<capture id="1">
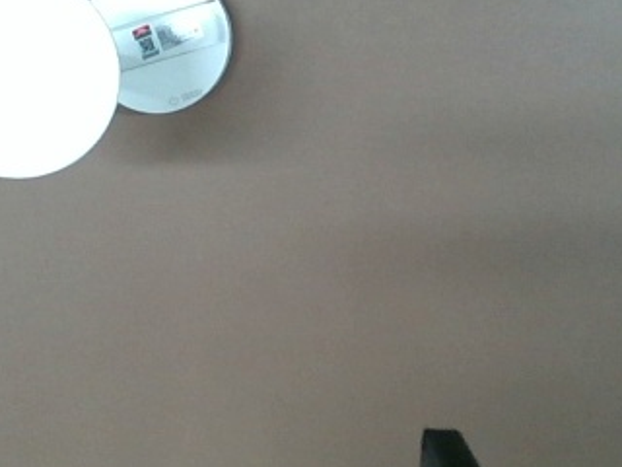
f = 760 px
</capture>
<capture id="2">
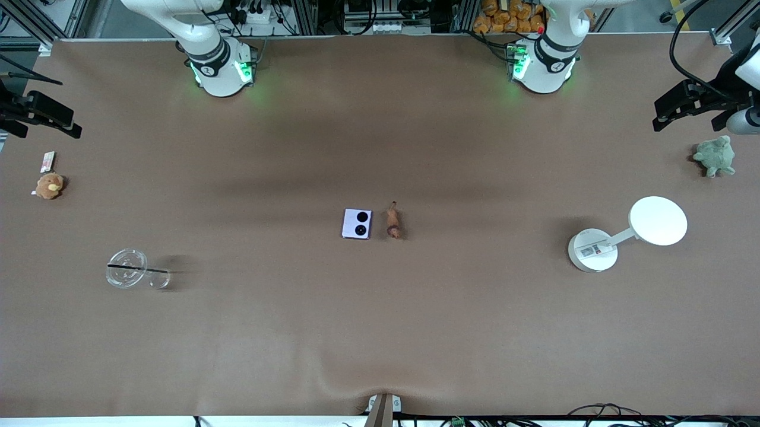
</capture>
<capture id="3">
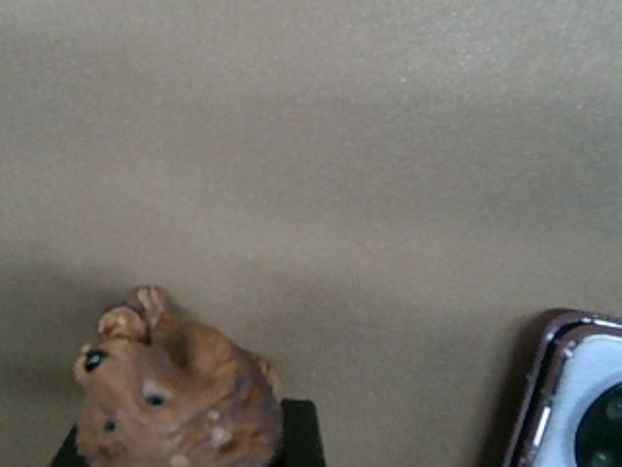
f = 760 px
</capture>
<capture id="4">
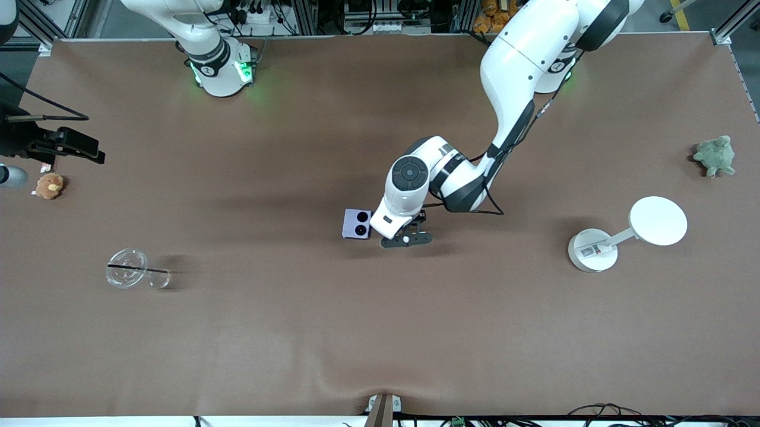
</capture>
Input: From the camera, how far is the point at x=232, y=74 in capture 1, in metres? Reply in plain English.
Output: From the lens, the point at x=232, y=74 in capture 1 is about 0.618 m away.
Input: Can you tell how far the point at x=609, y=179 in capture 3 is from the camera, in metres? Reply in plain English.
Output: Along the camera's viewing axis, the point at x=609, y=179 in capture 3 is 0.180 m out.
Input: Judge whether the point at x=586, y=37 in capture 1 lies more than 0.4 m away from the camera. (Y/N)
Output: Y
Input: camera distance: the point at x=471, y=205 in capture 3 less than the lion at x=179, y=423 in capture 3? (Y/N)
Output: N
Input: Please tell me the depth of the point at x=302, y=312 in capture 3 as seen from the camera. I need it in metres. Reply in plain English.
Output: The estimated depth of the point at x=302, y=312 in capture 3 from the camera is 0.179 m.
